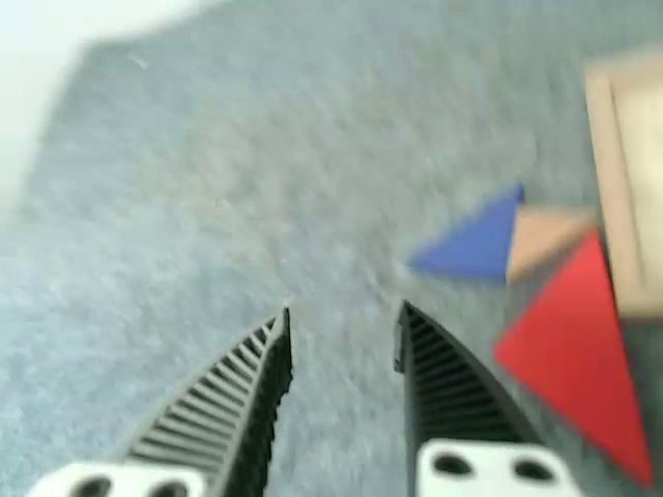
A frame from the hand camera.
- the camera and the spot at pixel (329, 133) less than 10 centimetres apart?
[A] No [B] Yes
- [A] No
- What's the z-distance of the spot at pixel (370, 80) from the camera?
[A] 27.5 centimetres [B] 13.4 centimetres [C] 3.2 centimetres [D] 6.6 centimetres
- [A] 27.5 centimetres
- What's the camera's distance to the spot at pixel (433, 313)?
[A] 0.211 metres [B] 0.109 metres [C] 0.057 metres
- [A] 0.211 metres
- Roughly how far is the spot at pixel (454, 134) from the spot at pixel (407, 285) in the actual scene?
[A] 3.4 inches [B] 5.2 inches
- [A] 3.4 inches
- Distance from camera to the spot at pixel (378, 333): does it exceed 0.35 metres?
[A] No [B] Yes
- [A] No
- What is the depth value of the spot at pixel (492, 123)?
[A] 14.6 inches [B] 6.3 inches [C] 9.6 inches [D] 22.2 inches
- [C] 9.6 inches
